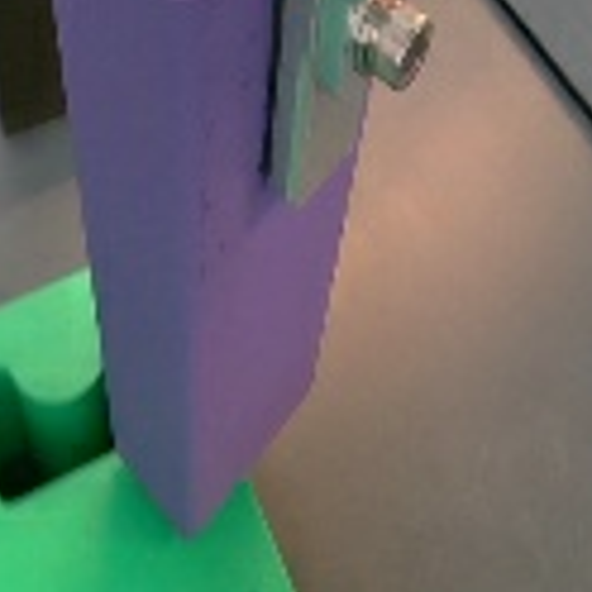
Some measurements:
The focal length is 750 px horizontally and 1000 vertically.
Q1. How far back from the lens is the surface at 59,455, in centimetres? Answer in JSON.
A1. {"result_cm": 26.7}

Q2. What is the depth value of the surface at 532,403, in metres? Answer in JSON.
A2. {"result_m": 0.335}

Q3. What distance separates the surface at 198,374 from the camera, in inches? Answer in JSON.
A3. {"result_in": 6.8}

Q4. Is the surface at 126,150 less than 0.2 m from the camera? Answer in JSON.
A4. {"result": true}

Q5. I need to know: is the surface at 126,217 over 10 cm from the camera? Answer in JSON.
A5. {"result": true}

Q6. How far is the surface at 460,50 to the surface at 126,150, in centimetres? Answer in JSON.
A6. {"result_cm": 32.8}

